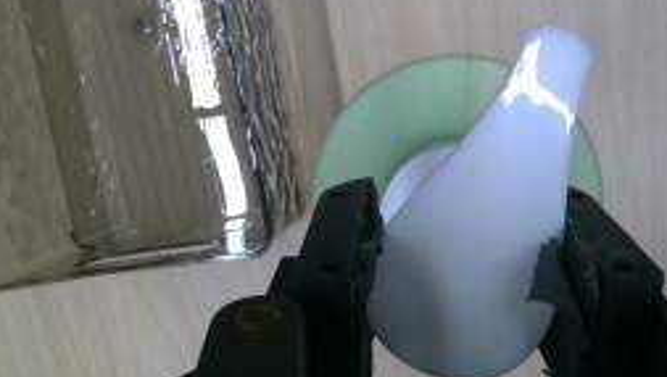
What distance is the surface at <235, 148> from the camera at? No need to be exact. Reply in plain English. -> 353 mm.
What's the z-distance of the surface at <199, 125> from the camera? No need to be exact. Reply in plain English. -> 355 mm from the camera.
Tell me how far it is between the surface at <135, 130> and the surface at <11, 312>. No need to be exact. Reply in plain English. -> Around 152 mm, point to point.
